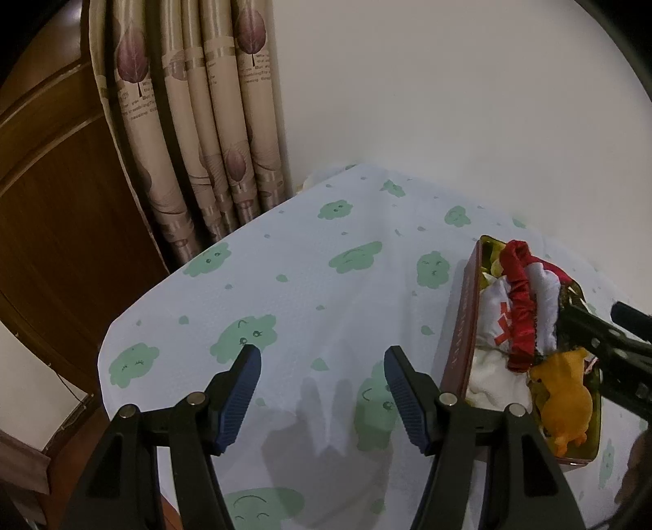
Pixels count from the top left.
In terms of distance to the camera, which is greater: the spot at column 330, row 76 or the spot at column 282, row 367?
I'd go with the spot at column 330, row 76.

In terms of distance to the camera, which is greater: the spot at column 138, row 398 or the spot at column 458, row 233?
I'd go with the spot at column 458, row 233.

In terms of distance to the camera, which is greater: the spot at column 364, row 444 or the spot at column 280, row 208?
I'd go with the spot at column 280, row 208.

What's the depth of the spot at column 397, row 124 in this frame?
I'd say 41.8 cm.

